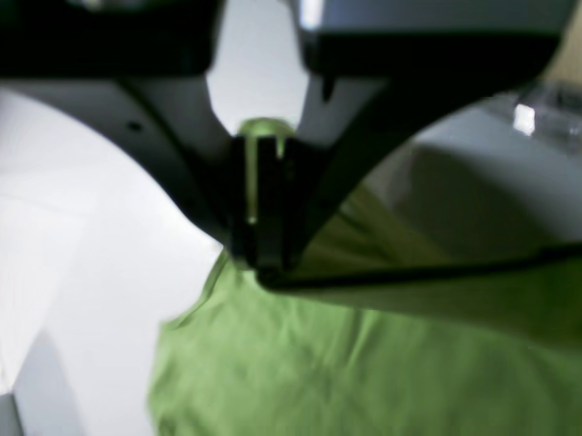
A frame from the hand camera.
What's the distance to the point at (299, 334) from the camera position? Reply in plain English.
The point at (299, 334) appears at a camera distance of 27.5 centimeters.
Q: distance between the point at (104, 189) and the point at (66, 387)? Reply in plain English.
The point at (66, 387) lies at a distance from the point at (104, 189) of about 29.2 centimeters.
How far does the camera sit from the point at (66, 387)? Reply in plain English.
The camera is separated from the point at (66, 387) by 44.3 centimeters.
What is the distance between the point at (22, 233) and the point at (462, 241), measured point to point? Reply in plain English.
Taking depth into account, the point at (22, 233) and the point at (462, 241) are 69.0 centimeters apart.
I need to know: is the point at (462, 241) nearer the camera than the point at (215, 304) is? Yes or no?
Yes.
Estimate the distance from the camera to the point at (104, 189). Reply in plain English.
The distance from the camera to the point at (104, 189) is 42.3 centimeters.
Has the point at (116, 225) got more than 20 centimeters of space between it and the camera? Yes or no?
Yes.
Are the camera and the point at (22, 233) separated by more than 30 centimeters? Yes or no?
Yes.
